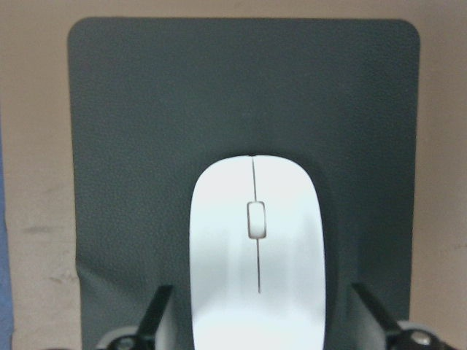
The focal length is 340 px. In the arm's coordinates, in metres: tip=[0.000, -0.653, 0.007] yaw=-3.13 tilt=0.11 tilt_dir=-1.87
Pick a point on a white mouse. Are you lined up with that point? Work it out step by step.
White mouse: pixel (257, 255)
Going straight down, the gripper lands at: (259, 297)
Error right in the picture ≈ -0.003 m
Error up in the picture ≈ 0.023 m
Picture right, in the arm's axes = (cos(yaw), sin(yaw)) = (cos(-3.13), sin(-3.13)) = (-1.000, -0.012)
Picture up, in the arm's axes = (-sin(yaw), cos(yaw)) = (0.012, -1.000)
Move = error right · picture right + error up · picture up = -0.003 · (-1.000, -0.012) + 0.023 · (0.012, -1.000) = (0.003, -0.023) m
Target = tip + move = (0.000, -0.653) + (0.003, -0.023) = (0.003, -0.676) m
Distance to move = √(0.003² + (-0.023)²) = 0.023 m
Lined up (within 0.02 m)? 0.023 ≥ 0.02, so no
